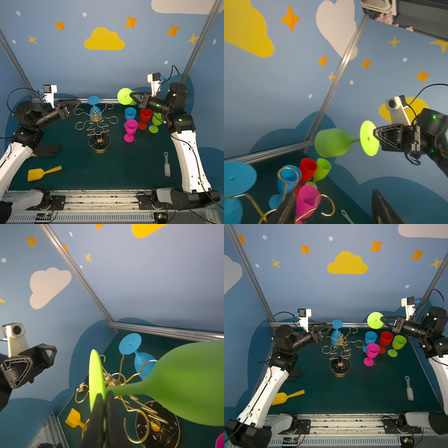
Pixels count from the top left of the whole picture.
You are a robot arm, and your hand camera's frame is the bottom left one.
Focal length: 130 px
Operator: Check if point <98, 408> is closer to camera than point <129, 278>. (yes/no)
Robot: yes
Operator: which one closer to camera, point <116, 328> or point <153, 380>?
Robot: point <153, 380>
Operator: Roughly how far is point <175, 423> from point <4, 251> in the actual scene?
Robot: ~102.9 centimetres
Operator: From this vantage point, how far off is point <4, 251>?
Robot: ~57.2 centimetres
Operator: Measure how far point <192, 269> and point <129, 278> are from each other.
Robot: ~26.5 centimetres
